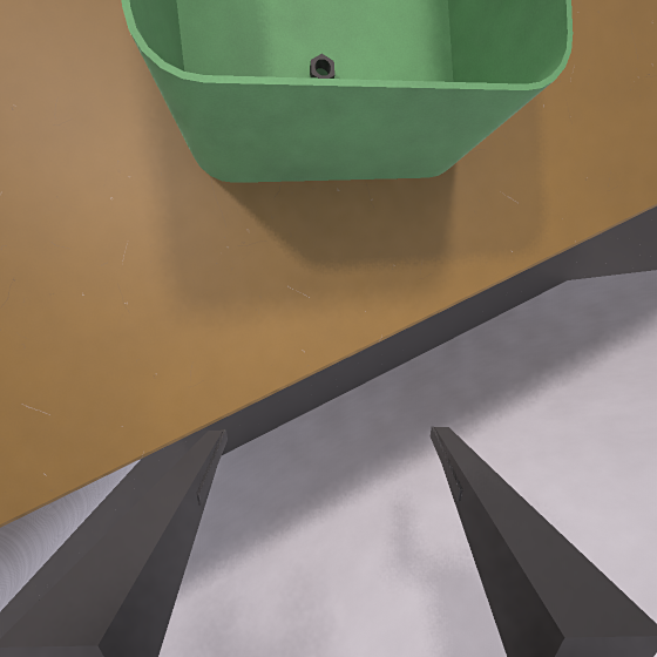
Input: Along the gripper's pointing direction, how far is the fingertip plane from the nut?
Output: 0.114 m
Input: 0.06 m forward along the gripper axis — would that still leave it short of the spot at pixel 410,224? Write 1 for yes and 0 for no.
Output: 1
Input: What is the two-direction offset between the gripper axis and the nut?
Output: 0.002 m left, 0.159 m up
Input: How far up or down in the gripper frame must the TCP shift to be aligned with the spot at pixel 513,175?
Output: 0.104 m up
